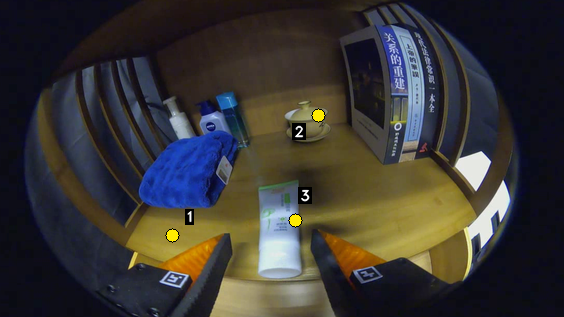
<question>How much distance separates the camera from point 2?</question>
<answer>It's 30.7 cm away.</answer>
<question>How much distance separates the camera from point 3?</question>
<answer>The depth is 16.7 cm.</answer>
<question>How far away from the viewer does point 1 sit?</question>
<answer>That's 18.4 cm.</answer>
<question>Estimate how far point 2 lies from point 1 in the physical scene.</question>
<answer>Approximately 34.2 cm.</answer>
